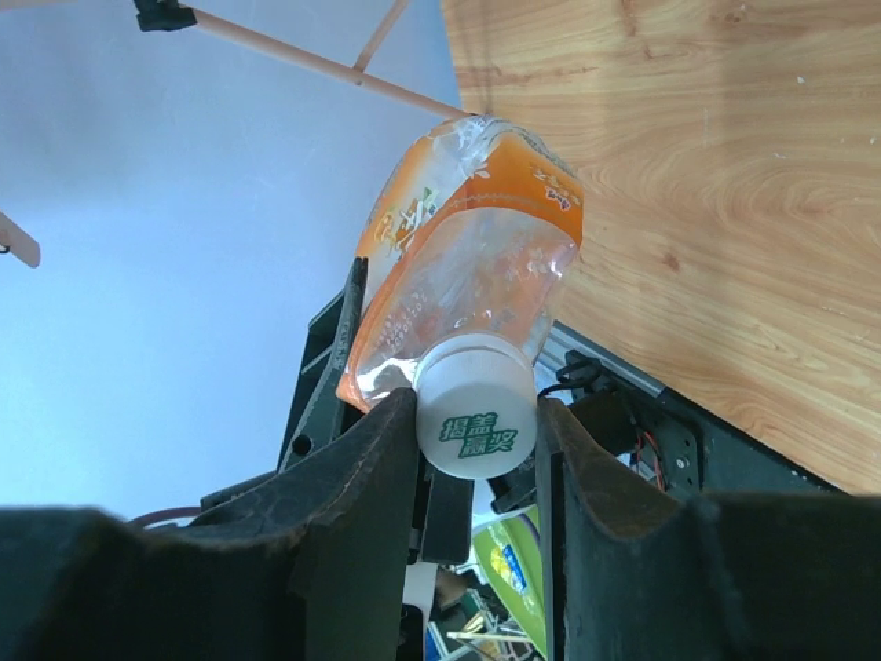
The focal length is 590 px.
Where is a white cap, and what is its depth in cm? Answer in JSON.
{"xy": [472, 375], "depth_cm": 13.9}
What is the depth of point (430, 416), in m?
0.139
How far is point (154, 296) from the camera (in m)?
0.628
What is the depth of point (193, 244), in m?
0.628
